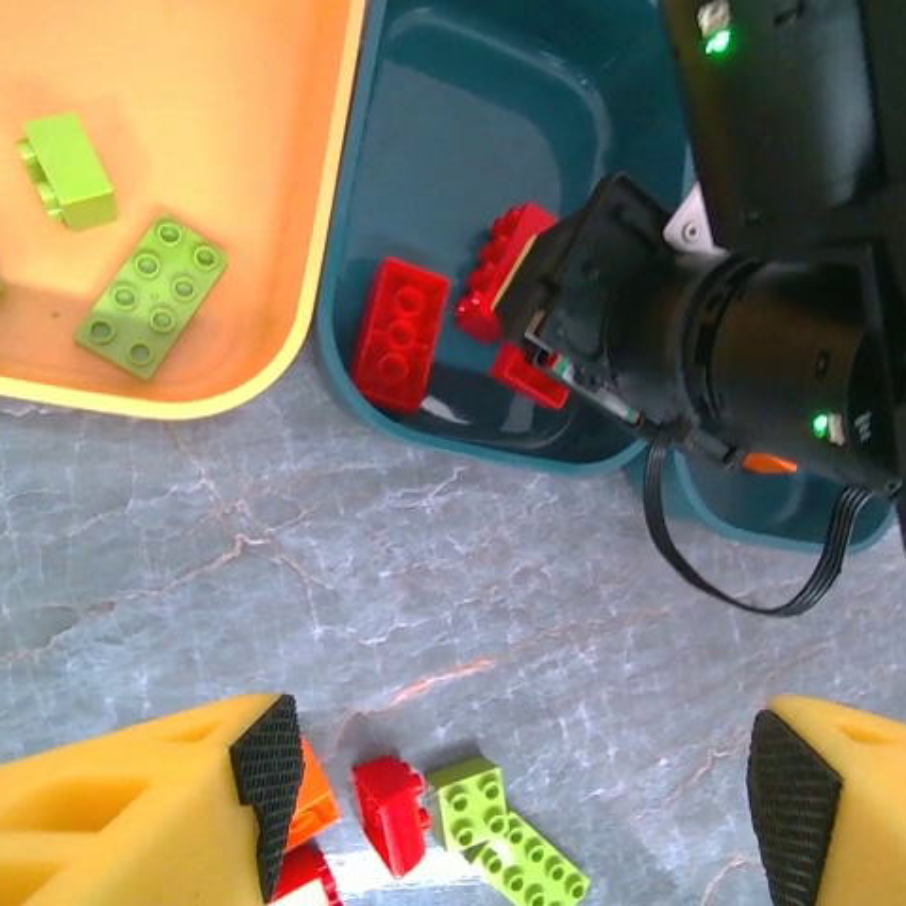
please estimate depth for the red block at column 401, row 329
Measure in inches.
13.4 in
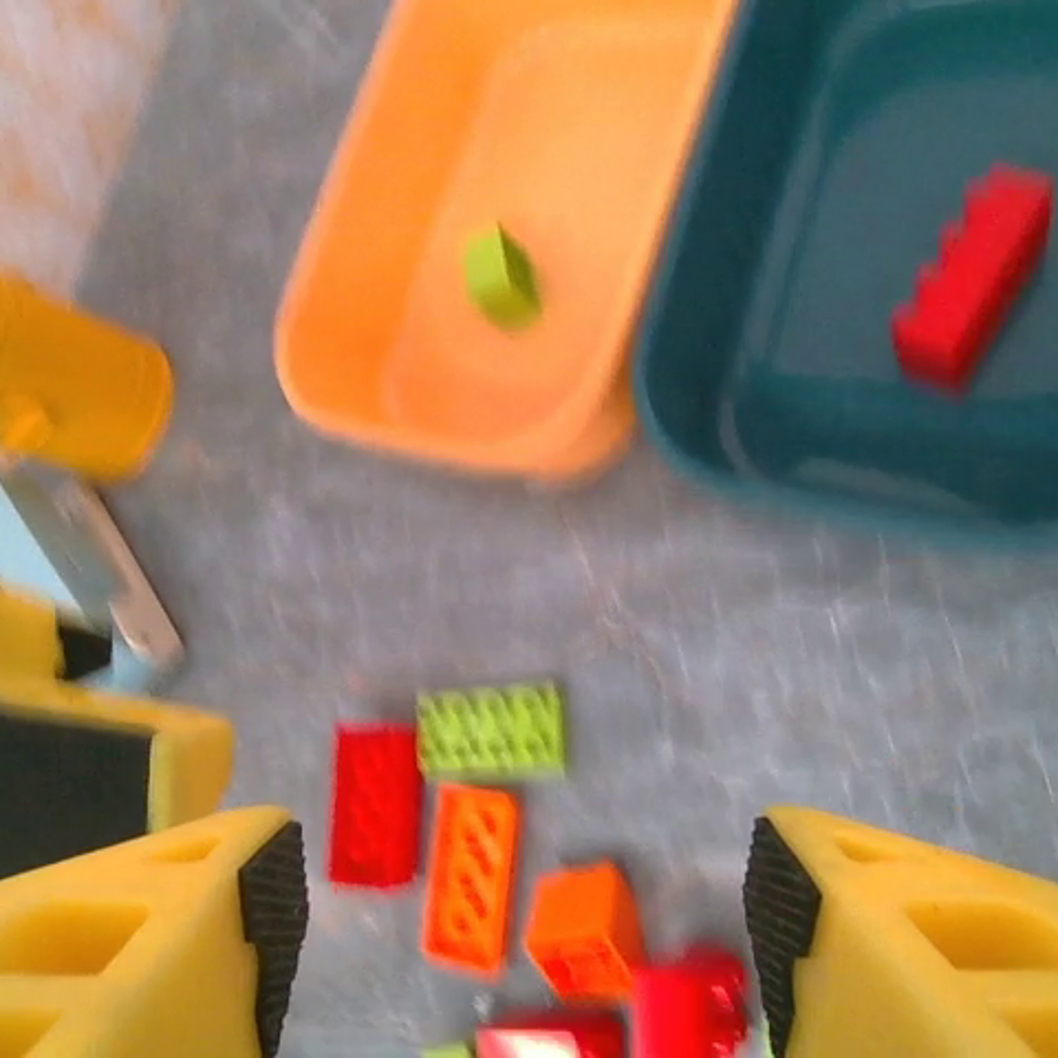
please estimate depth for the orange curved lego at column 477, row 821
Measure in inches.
13.2 in
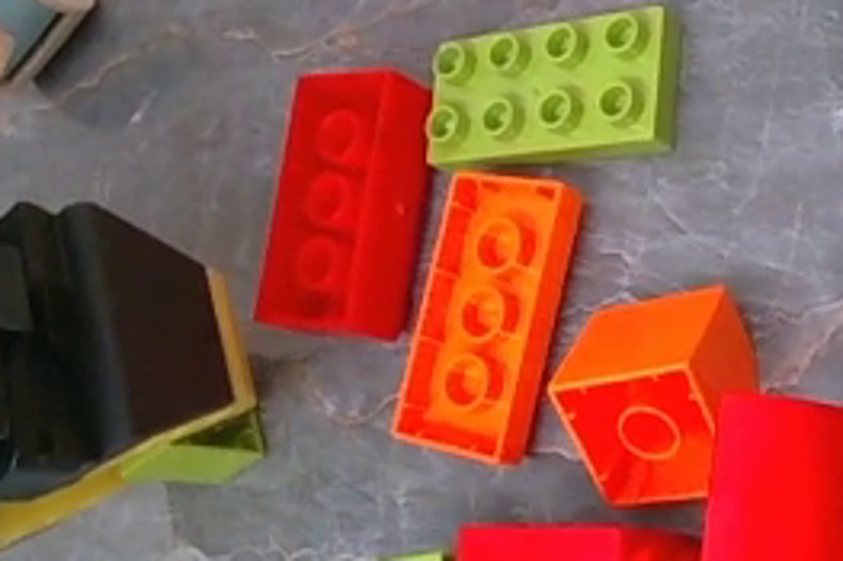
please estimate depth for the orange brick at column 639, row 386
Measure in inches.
9.5 in
